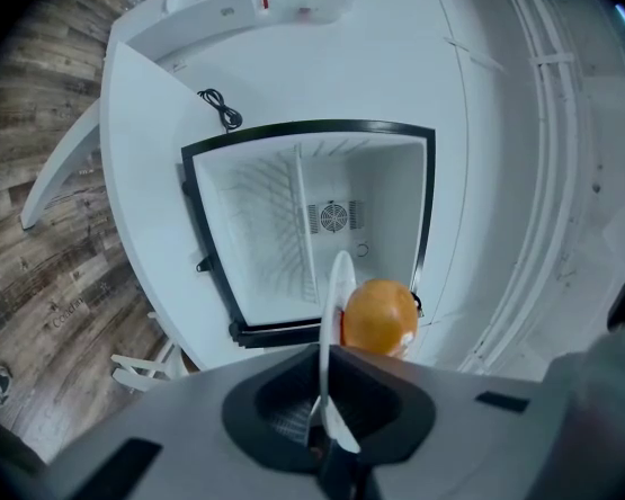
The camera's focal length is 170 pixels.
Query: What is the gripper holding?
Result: It is holding a thin white plate by its edge.
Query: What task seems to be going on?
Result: A plate with a round orange item seems to be being moved to or from an open white box with a dark rim.
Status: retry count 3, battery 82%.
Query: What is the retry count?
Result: The retry count is 3.
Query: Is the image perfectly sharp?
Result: No, it is somewhat soft, with blur on the gripper in the foreground.
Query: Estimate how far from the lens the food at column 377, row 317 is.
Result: About 4.4 inches
